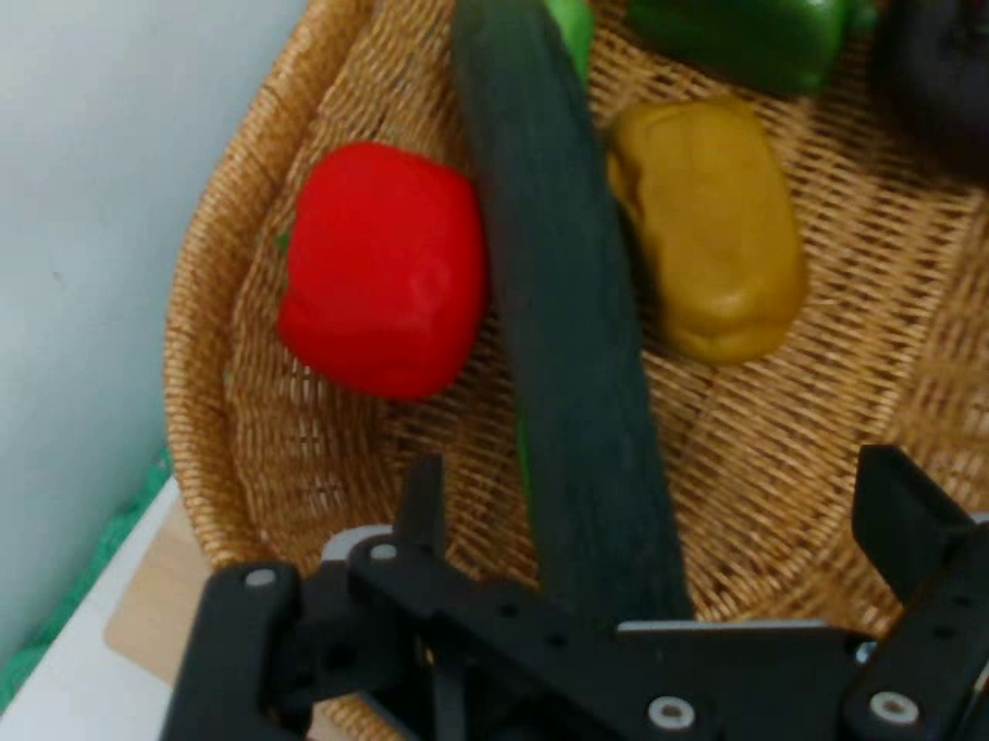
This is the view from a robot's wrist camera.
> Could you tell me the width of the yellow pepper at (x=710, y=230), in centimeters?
To grasp the yellow pepper at (x=710, y=230), the gripper must open about 4.7 cm.
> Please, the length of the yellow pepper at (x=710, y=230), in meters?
The overall length of the yellow pepper at (x=710, y=230) works out to 0.088 m.
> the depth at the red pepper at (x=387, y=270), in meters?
The camera is separated from the red pepper at (x=387, y=270) by 0.275 m.
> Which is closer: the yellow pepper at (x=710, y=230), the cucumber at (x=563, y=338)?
Of the yellow pepper at (x=710, y=230) and the cucumber at (x=563, y=338), the one in front from the camera's view is the cucumber.
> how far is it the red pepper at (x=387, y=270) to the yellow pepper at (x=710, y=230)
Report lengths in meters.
The distance separating the red pepper at (x=387, y=270) and the yellow pepper at (x=710, y=230) is roughly 0.097 m.
